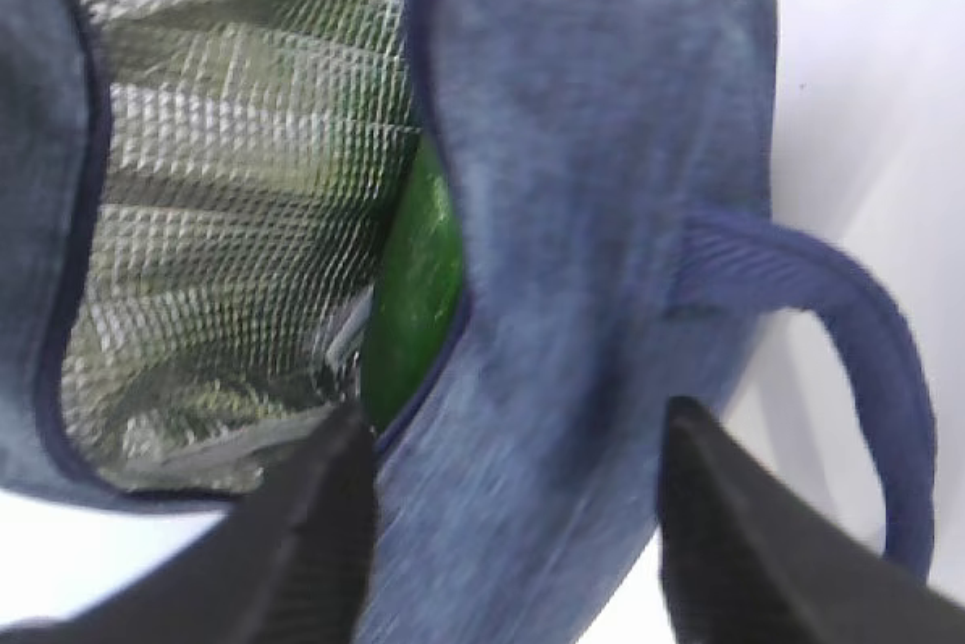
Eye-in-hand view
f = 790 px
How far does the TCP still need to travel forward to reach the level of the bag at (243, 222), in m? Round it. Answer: approximately 0.13m
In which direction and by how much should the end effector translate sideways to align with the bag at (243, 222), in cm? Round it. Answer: left by 8cm
